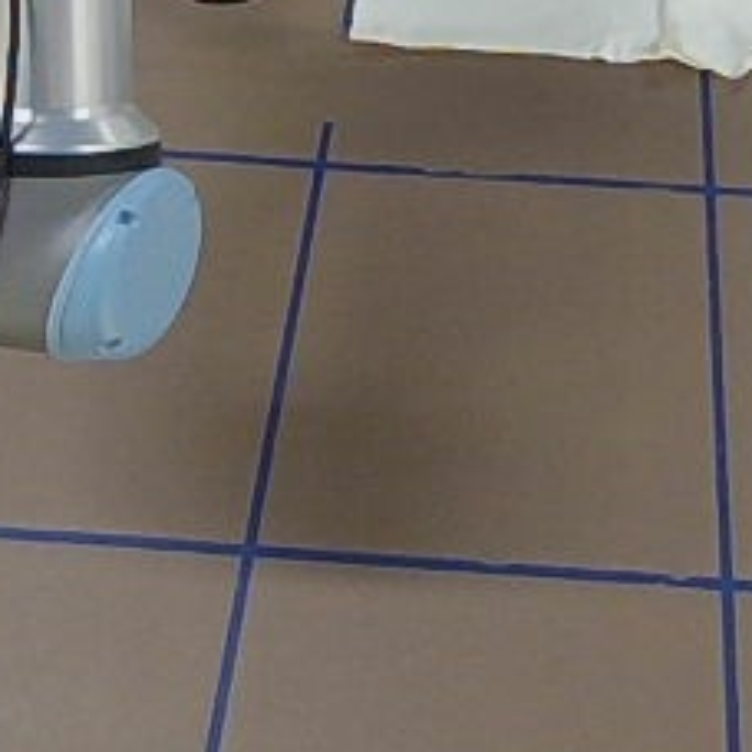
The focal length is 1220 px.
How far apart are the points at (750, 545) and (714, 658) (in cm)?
10.0
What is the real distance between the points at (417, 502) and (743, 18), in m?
0.65
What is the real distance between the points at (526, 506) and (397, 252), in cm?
28.5
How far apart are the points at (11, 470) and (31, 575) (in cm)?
10.0
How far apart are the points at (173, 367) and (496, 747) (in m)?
0.44
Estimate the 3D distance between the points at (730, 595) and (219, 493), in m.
0.44
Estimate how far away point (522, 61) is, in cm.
133.6
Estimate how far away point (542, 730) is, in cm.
94.1
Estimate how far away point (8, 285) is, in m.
0.68
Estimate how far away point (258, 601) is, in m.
1.00
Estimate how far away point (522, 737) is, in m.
0.94
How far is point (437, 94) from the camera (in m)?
1.31
